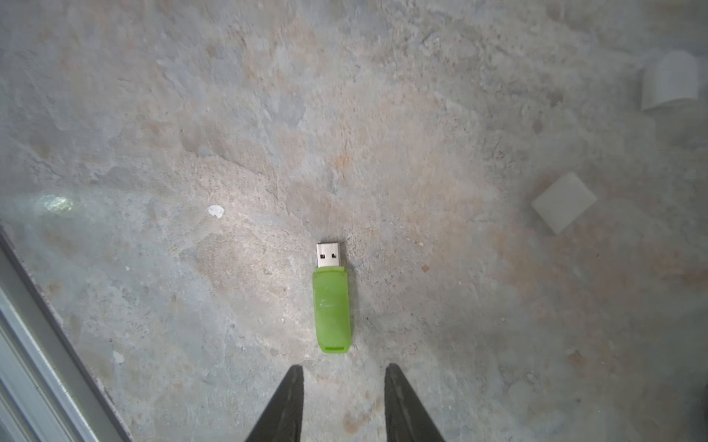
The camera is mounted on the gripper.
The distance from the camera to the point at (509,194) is 124 mm.
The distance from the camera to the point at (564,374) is 129 mm.
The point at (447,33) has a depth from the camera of 121 mm.
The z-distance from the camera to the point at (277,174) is 136 mm.
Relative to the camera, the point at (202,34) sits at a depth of 133 mm.
